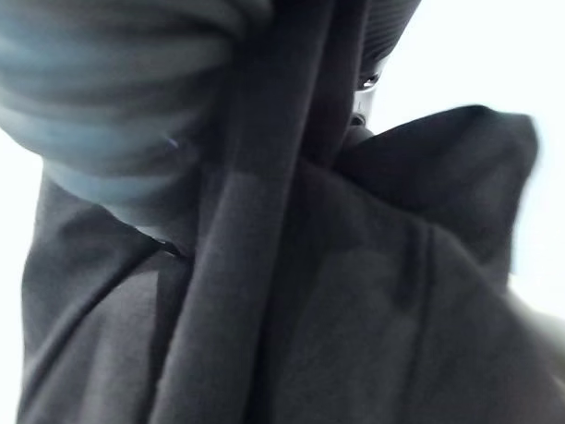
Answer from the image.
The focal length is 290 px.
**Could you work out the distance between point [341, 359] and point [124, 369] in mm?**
Somewhere around 49 millimetres.

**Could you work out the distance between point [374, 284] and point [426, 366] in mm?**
Somewhere around 20 millimetres.

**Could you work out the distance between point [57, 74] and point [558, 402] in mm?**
Somewhere around 119 millimetres.

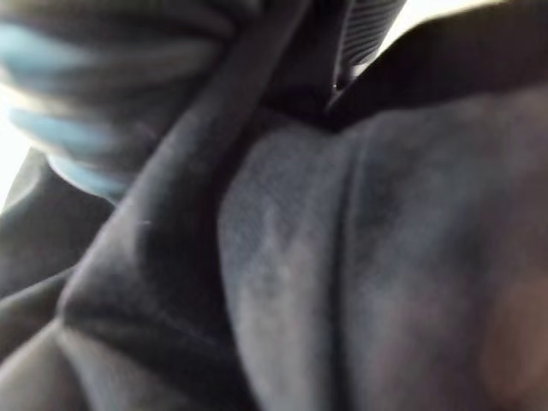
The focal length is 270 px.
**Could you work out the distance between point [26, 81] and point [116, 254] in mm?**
Somewhere around 40 millimetres.

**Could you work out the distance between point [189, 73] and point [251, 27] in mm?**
Somewhere around 16 millimetres.

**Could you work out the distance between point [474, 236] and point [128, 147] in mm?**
Somewhere around 79 millimetres.

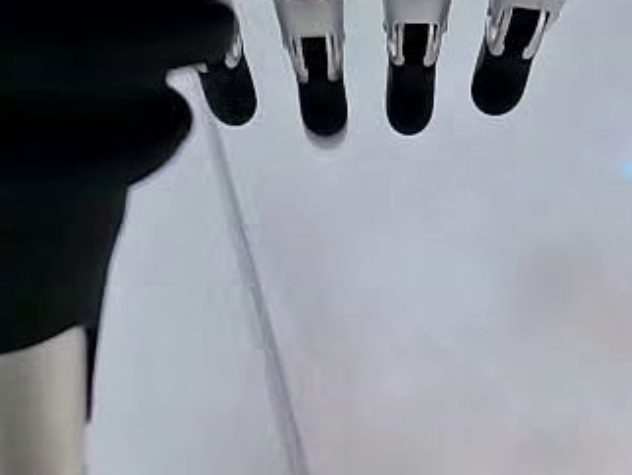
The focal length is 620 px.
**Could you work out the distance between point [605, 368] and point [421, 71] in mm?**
Somewhere around 386 millimetres.

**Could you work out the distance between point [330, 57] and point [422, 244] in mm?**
Somewhere around 414 millimetres.

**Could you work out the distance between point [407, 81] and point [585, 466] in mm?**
Somewhere around 417 millimetres.

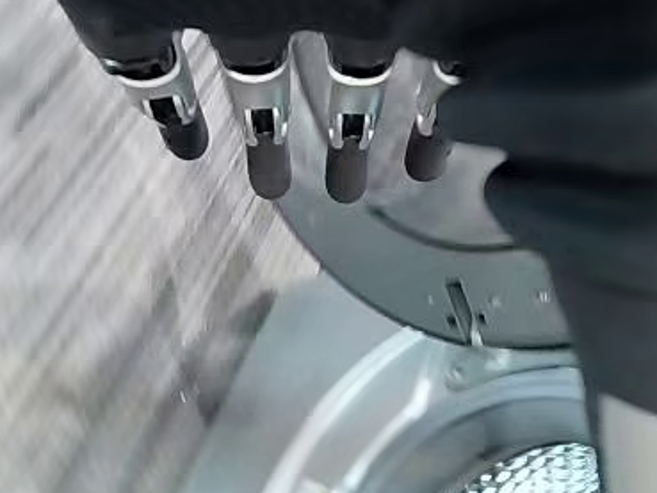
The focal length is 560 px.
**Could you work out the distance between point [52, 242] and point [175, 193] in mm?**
Somewhere around 148 millimetres.

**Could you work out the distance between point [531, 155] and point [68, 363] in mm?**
Somewhere around 591 millimetres.

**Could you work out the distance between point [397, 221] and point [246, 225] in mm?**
Somewhere around 367 millimetres.

